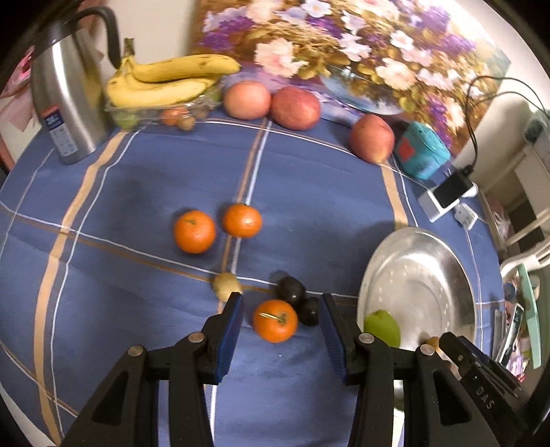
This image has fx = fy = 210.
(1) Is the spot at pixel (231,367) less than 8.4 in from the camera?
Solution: Yes.
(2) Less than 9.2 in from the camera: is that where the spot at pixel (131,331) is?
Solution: Yes.
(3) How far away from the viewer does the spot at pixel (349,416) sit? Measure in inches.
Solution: 5.9
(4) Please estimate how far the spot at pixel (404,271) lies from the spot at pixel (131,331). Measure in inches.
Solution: 12.4
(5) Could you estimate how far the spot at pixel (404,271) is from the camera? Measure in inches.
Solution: 9.2
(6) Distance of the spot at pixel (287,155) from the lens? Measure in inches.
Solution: 10.6
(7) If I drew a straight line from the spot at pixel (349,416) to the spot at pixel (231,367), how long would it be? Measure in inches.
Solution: 5.2
